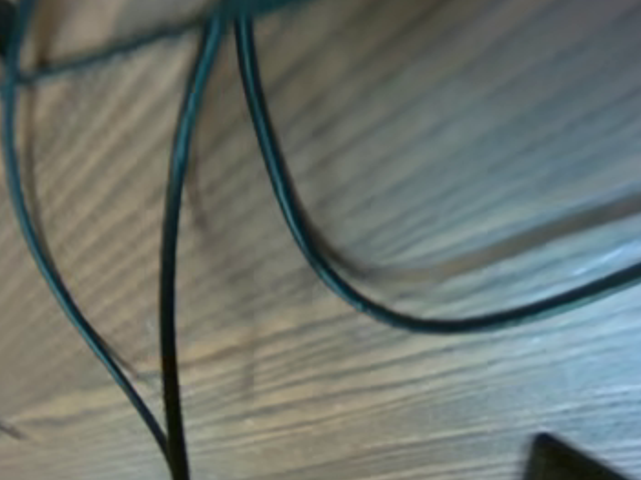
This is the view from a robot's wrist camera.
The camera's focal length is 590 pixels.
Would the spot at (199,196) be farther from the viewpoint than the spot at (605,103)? yes
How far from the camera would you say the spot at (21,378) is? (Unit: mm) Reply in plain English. Looks like 261 mm.
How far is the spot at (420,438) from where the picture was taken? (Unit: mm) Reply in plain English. It's 217 mm away.
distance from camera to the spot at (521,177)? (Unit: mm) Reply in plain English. It's about 157 mm away.
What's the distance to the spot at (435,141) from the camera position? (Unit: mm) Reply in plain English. Somewhere near 157 mm.
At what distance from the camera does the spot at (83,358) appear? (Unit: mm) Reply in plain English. It's 242 mm away.
